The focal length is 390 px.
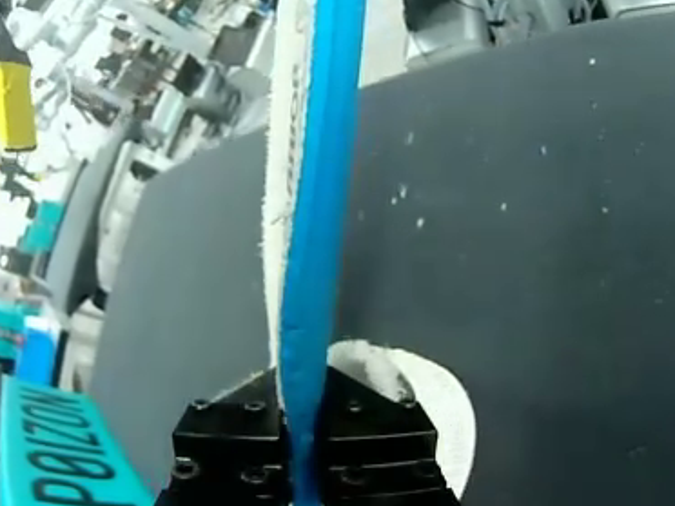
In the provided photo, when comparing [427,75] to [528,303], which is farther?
[427,75]

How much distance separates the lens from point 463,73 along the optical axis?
0.716 feet

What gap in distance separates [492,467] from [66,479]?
36.8cm

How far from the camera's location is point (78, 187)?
163.5 cm

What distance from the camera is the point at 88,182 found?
4.550ft

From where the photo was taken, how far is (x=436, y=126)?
22.2cm

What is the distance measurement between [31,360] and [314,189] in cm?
148.0

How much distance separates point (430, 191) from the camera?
211mm

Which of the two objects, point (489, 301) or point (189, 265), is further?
point (189, 265)

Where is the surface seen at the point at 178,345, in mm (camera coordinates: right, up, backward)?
(-155, -93, -349)

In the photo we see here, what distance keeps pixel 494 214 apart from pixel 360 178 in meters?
0.101

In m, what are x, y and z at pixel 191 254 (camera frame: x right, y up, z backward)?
(-0.156, -0.003, -0.391)

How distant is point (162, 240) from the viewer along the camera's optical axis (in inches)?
18.36

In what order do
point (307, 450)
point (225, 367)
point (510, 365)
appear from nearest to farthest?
point (307, 450) < point (510, 365) < point (225, 367)

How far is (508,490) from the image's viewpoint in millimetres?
129

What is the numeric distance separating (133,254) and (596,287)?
23.29 inches

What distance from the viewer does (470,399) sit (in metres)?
0.158

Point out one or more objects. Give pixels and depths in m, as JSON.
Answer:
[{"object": "blue underside", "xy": [313, 151], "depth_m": 0.064}]
